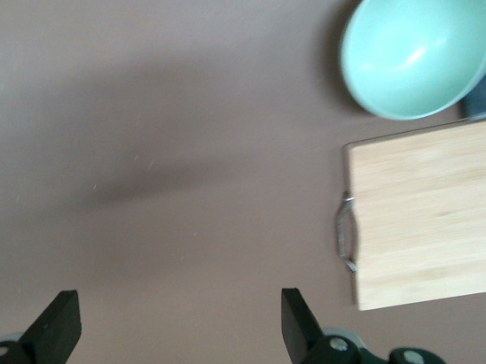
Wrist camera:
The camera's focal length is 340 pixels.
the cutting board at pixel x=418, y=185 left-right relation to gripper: right
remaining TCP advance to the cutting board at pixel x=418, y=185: 23.3 centimeters
